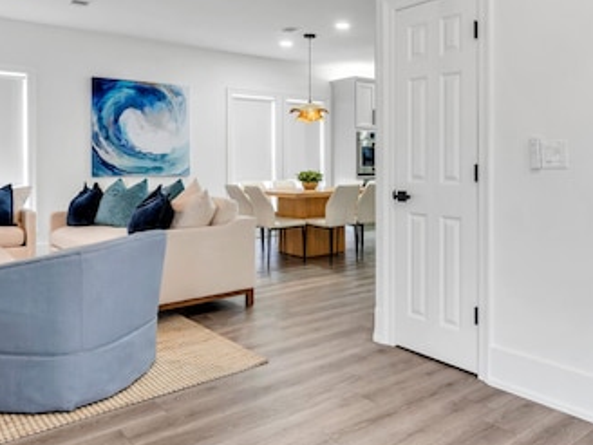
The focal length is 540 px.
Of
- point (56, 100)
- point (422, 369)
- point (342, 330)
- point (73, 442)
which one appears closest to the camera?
point (73, 442)

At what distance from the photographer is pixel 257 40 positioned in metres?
7.32

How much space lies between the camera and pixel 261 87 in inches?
338

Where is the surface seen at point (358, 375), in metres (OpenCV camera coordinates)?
(0.36, 0.80, 2.99)

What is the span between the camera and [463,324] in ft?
9.56

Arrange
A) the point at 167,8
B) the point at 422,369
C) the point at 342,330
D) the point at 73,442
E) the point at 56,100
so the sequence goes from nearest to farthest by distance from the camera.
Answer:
the point at 73,442, the point at 422,369, the point at 342,330, the point at 167,8, the point at 56,100

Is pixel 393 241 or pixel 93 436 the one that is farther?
pixel 393 241

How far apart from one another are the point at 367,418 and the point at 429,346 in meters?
0.79

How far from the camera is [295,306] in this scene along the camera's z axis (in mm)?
4385

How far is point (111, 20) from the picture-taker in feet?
21.5

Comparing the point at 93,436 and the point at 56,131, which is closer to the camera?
the point at 93,436

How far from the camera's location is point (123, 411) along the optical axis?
2796mm

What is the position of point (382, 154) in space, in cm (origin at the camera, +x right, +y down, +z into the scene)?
(55, -43, 330)

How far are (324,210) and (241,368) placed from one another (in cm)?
361

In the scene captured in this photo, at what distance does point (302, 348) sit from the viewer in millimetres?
3460

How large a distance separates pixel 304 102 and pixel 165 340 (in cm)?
608

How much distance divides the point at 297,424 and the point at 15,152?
5.84 metres

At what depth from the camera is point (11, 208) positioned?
564 centimetres

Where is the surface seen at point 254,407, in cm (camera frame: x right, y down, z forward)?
(-17, 85, 272)

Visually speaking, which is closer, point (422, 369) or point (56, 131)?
point (422, 369)

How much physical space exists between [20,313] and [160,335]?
124 cm

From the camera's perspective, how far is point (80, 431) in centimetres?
263

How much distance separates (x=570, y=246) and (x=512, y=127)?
0.64 m
